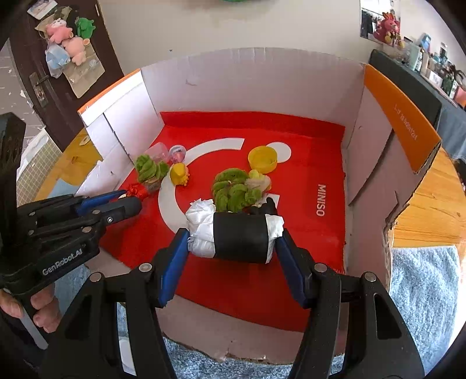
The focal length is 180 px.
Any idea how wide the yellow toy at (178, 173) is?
0.021 m.
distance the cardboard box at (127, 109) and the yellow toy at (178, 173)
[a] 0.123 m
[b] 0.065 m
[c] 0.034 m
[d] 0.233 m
[a]
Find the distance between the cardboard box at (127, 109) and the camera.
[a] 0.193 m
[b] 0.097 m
[a]
